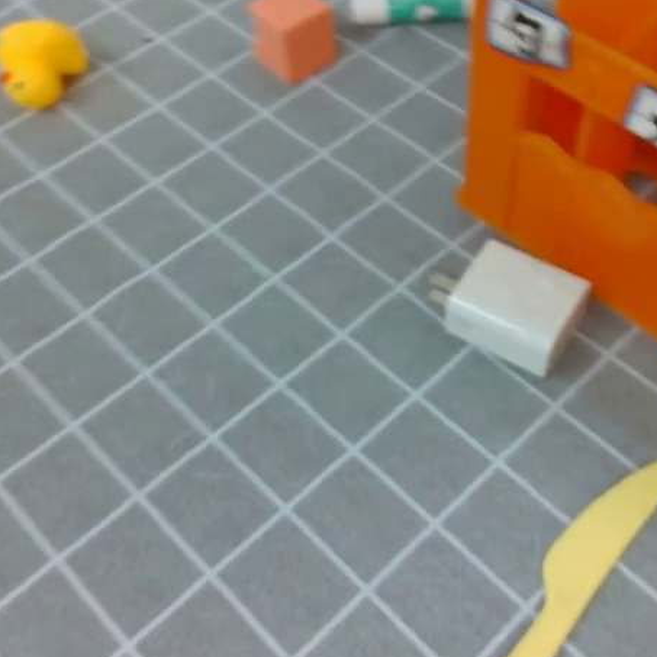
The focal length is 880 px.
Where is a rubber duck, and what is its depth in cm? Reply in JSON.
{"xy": [35, 51], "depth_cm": 50.1}
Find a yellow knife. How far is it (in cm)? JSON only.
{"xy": [586, 551], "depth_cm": 34.9}
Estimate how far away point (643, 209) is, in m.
0.370
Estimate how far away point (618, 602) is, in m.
0.339
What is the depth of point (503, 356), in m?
0.402
